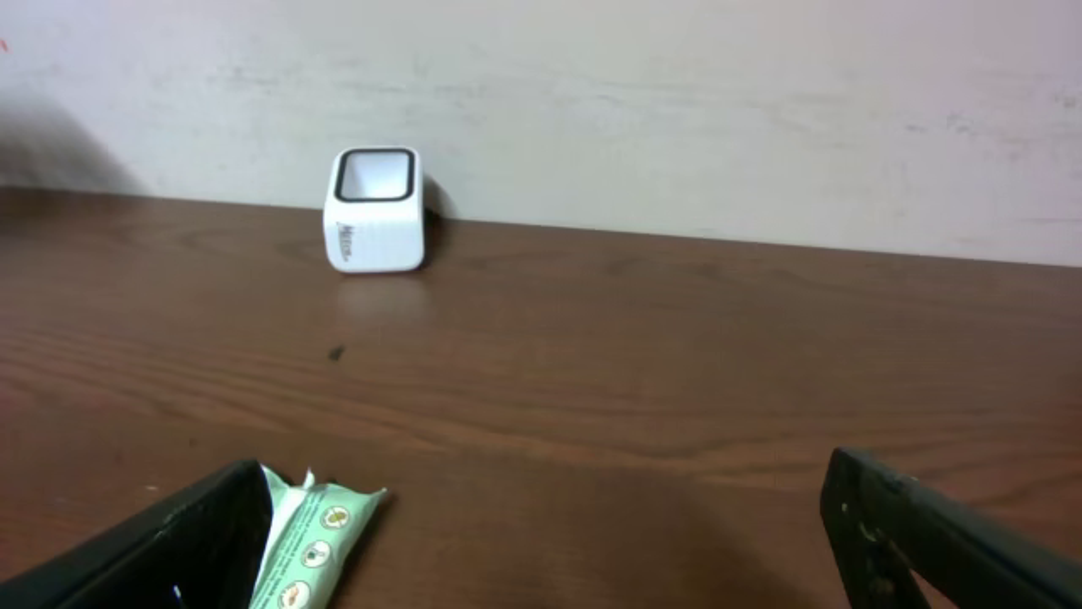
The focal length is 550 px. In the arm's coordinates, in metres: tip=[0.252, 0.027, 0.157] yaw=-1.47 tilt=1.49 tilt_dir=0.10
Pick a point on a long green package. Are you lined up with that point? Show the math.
Long green package: at (322, 516)
Spot straight below the gripper: below the image
Error right in the image ≈ -0.098 m
Error up in the image ≈ 0.104 m
Image right, in the arm's axes = (cos(yaw), sin(yaw)) = (cos(-1.47), sin(-1.47)) = (0.101, -0.995)
Image up, in the arm's axes = (-sin(yaw), cos(yaw)) = (0.995, 0.101)
Move = error right × image right + error up × image up = -0.098 × (0.101, -0.995) + 0.104 × (0.995, 0.101) = (0.094, 0.108) m
New position = tip + move = (0.252, 0.027) + (0.094, 0.108) = (0.346, 0.135) m
Length of the move = √(0.094² + 0.108²) = 0.143 m
Lined up (within 0.02 m)? 0.143 ≥ 0.02, so no
